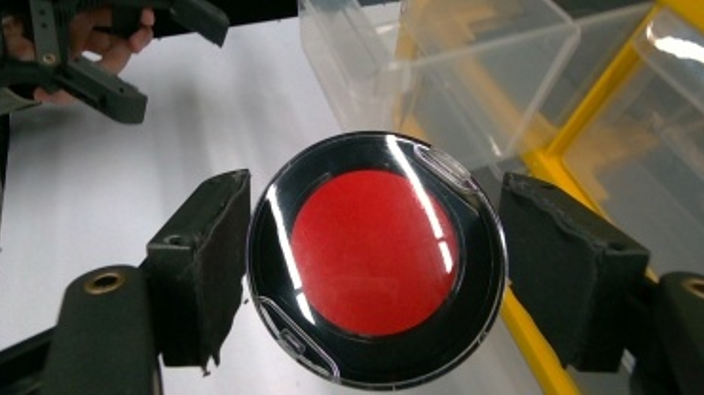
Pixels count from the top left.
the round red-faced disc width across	3.2 cm
